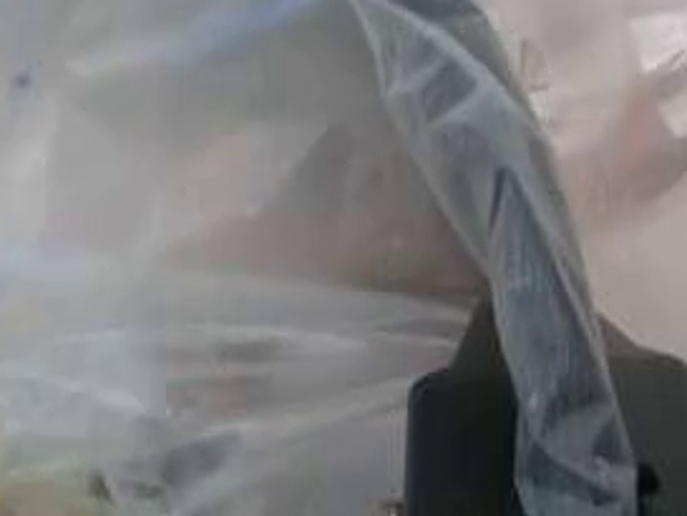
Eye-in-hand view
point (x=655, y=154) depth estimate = 0.282 m
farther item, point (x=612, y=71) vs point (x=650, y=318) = Point (x=650, y=318)
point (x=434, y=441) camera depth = 0.107 m
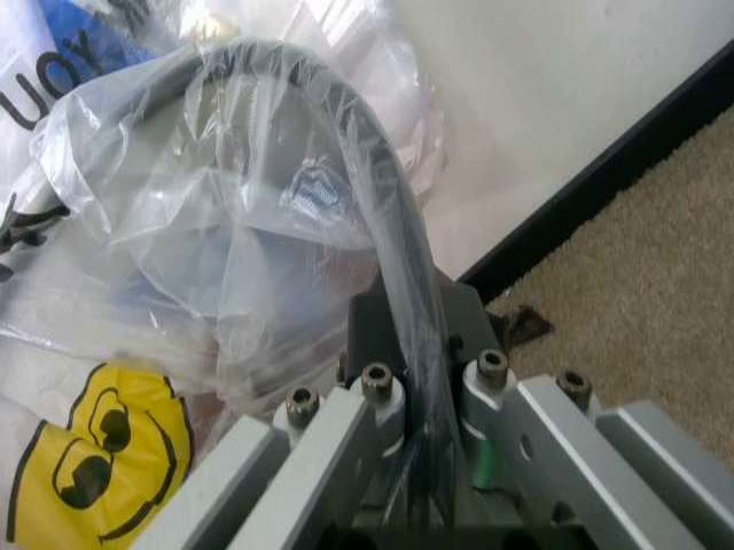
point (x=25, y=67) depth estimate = 0.295 m
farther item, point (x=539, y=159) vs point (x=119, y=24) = Point (x=539, y=159)
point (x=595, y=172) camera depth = 0.383 m
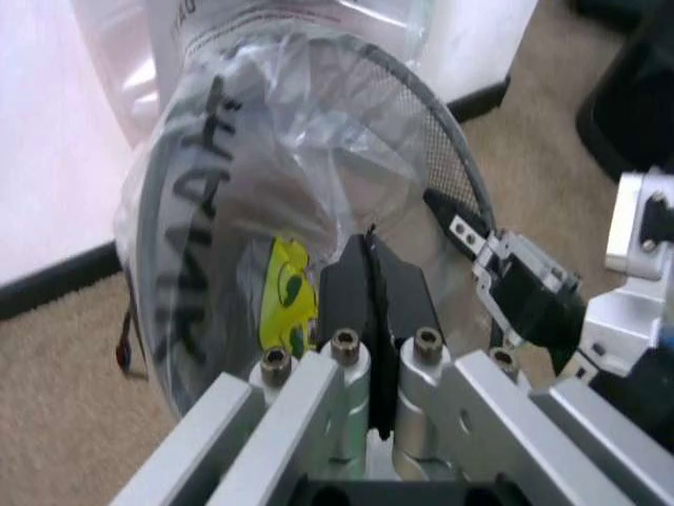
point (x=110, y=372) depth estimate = 0.462 m
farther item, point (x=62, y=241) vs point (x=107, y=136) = Point (x=62, y=241)
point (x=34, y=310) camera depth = 0.482 m
